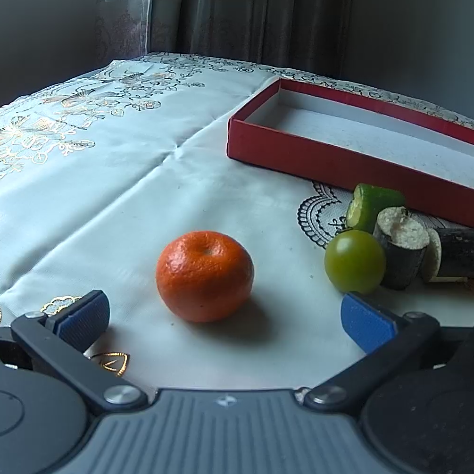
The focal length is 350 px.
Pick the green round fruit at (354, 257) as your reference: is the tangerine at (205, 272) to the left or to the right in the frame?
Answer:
left
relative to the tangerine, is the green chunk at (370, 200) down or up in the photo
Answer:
up
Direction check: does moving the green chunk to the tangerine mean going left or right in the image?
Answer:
left
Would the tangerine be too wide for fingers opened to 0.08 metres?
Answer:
no
